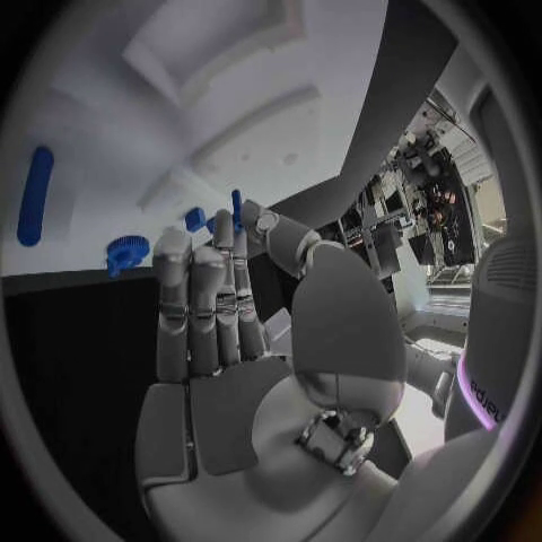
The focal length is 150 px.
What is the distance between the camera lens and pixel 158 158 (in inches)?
3.31

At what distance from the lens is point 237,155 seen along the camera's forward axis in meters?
0.115

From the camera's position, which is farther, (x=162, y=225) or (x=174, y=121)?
(x=162, y=225)

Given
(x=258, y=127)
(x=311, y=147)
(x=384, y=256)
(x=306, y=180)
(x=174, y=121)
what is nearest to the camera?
(x=174, y=121)

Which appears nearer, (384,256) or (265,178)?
(265,178)

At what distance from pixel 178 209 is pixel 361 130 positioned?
0.225m

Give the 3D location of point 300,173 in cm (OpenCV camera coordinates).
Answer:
(4.5, -10.3, 18.2)

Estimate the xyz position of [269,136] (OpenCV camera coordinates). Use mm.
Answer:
(2, -88, 106)

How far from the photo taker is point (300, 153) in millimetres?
141

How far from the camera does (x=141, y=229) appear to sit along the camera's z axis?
14.8 cm

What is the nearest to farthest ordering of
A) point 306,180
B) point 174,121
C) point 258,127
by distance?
point 174,121, point 258,127, point 306,180

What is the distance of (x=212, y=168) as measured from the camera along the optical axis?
0.119 m

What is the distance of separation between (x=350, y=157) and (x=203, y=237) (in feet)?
0.897

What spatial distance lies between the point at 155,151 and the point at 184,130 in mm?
25

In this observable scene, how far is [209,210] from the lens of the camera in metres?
0.182

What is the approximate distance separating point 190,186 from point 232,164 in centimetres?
4.5

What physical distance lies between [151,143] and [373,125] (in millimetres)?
220

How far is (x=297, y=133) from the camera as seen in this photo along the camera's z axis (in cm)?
11.2

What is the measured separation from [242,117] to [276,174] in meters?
0.085

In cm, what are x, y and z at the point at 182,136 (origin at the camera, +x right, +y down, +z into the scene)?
(-5.8, -7.4, 7.9)

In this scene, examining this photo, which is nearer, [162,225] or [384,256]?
[162,225]

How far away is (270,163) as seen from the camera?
0.466 feet

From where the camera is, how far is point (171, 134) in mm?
74
